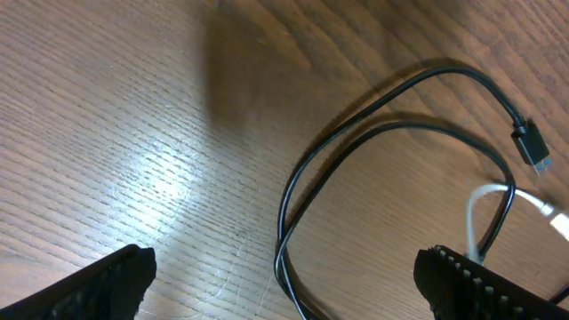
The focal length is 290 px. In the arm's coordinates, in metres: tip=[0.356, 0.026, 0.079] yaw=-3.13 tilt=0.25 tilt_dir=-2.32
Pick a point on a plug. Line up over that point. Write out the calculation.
Plug: at (526, 136)
Going straight down, the gripper lands at: (260, 175)
Error right in the image ≈ 0.181 m
Error up in the image ≈ 0.022 m
Image right, in the arm's axes = (cos(yaw), sin(yaw)) = (cos(-3.13), sin(-3.13)) = (-1.000, -0.012)
Image up, in the arm's axes = (-sin(yaw), cos(yaw)) = (0.012, -1.000)
Move = error right × image right + error up × image up = 0.181 × (-1.000, -0.012) + 0.022 × (0.012, -1.000) = (-0.181, -0.024) m
Target = tip + move = (0.356, 0.026) + (-0.181, -0.024) = (0.175, 0.002) m
Distance to move = √((-0.181)² + (-0.024)²) = 0.183 m
Lined up already (within 0.02 m)? 0.183 ≥ 0.02, so no
